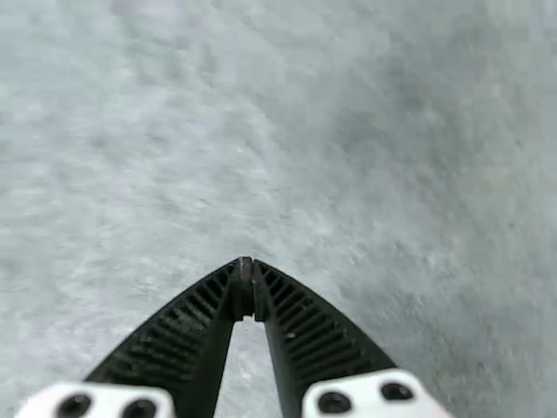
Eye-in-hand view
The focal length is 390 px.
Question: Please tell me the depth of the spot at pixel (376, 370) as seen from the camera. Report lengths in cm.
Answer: about 8.1 centimetres

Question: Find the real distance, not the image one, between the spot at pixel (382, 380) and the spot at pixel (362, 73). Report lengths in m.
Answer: about 0.157 metres

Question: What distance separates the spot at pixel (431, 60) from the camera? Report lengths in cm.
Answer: about 19.6 centimetres

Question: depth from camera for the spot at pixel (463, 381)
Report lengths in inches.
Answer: about 8.1 inches

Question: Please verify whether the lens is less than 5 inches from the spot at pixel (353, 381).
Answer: yes

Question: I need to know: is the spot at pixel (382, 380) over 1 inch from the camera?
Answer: yes

